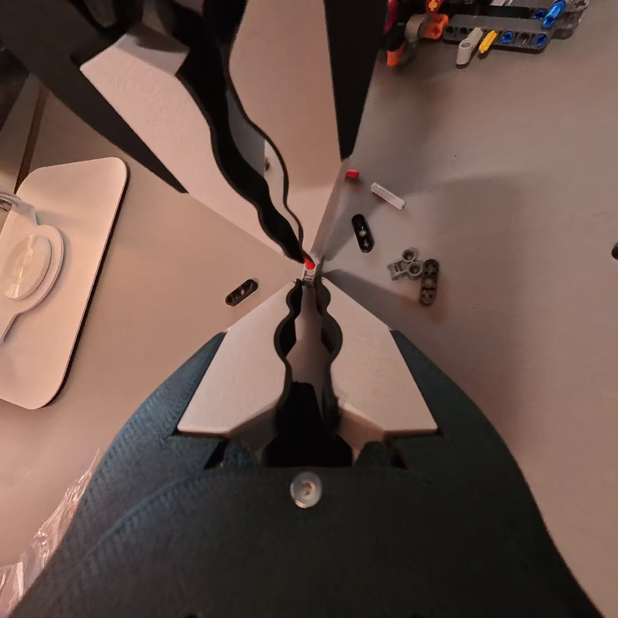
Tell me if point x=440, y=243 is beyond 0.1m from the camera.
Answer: Yes.
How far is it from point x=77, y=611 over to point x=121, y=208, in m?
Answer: My estimate is 0.27m.
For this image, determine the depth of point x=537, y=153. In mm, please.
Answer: It's about 132mm away.
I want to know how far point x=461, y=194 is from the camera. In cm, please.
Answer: Depth: 14cm.
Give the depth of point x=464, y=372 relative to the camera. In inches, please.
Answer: It's roughly 5in from the lens.
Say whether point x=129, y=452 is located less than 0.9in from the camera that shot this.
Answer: No.
